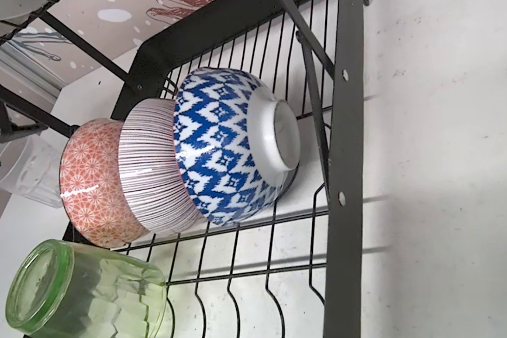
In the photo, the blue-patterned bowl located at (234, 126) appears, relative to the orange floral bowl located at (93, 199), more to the right.
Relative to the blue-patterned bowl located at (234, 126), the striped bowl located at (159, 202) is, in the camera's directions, 6.1 cm left, 4.9 cm down and 4.4 cm forward.
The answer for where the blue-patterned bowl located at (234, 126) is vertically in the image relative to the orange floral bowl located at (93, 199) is up.
